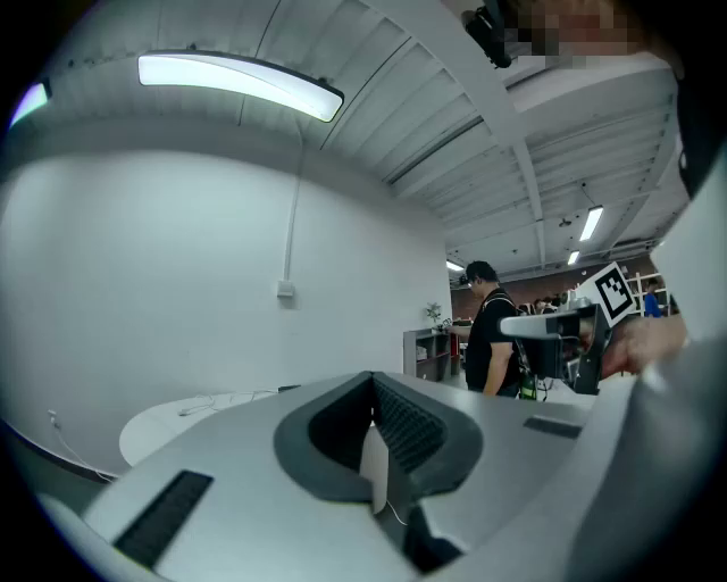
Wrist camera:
In this image, the depth of the spot at 259,315 is roughly 87 centimetres.
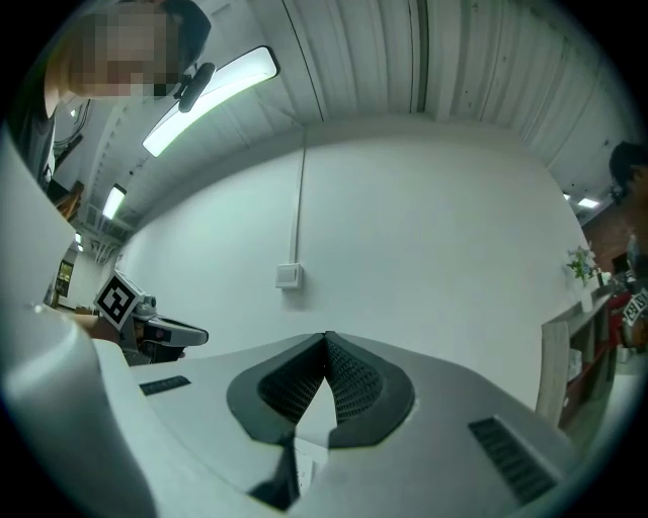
In this image, the depth of the spot at 462,242 is roughly 45 centimetres.
